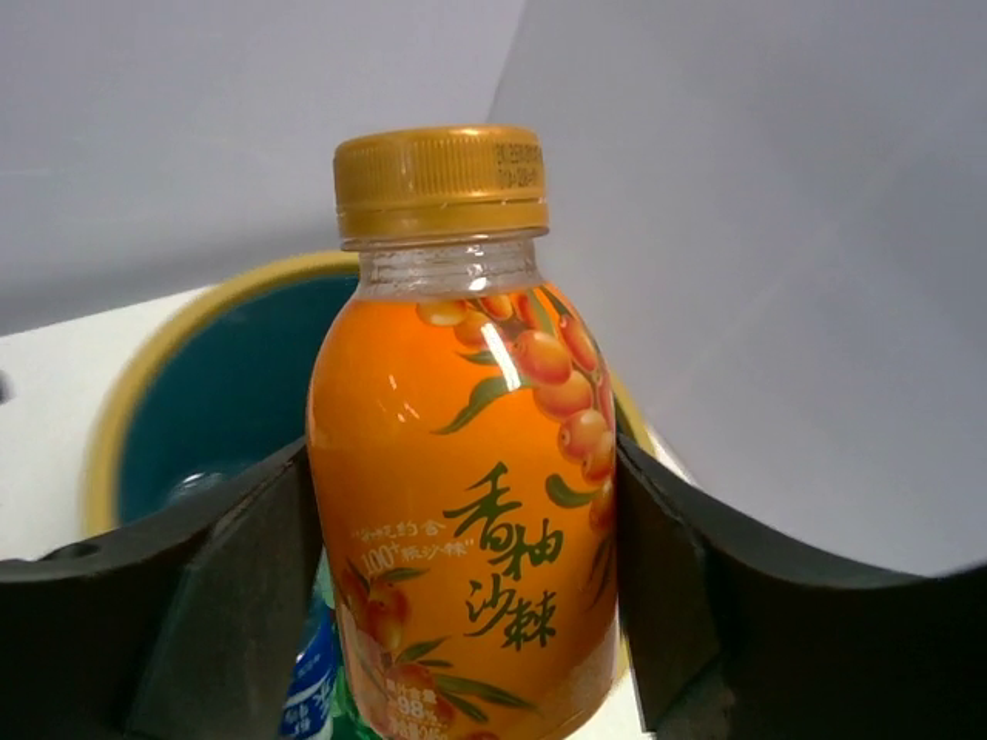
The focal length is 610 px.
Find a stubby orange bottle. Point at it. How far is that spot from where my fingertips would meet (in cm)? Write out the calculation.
Where the fingertips would meet: pixel (468, 446), depth: about 14.9 cm
Stubby orange bottle: pixel (460, 400), depth: about 10.3 cm
Forward = object depth - fingertip depth = 10.3 - 14.9 = -4.6 cm
Right of the fingertips: about 0.1 cm
Down from the fingertips: about -1.3 cm
Distance = sqrt(forward^2 + right^2 + down^2) = sqrt((-4.6)^2 + 0.1^2 + (-1.3)^2) = 4.8 cm
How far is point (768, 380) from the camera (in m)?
0.55
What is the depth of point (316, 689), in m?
0.30
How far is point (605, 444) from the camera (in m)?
0.12
